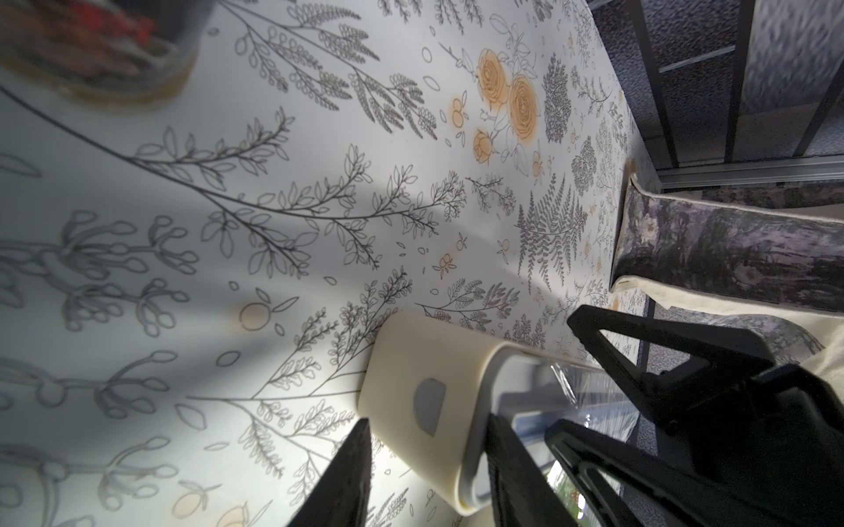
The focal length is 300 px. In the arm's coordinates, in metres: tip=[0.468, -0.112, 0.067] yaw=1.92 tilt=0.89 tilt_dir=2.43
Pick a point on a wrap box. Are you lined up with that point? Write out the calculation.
Wrap box: at (421, 366)
Where the gripper would land if lowered vertically: (348, 382)
Error right in the picture ≈ 0.012 m
Error up in the picture ≈ 0.013 m
Picture right, in the arm's axes = (cos(yaw), sin(yaw)) = (cos(1.92), sin(1.92)) = (-0.342, 0.940)
Picture up, in the arm's axes = (-sin(yaw), cos(yaw)) = (-0.940, -0.342)
Move = error right × picture right + error up × picture up = 0.012 × (-0.342, 0.940) + 0.013 × (-0.940, -0.342) = (-0.016, 0.007) m
Goal = tip + move = (0.468, -0.112) + (-0.016, 0.007) = (0.452, -0.105) m
Distance to move = √((-0.016)² + 0.007²) = 0.017 m
Lined up (within 0.02 m)? 0.017 < 0.02, so yes
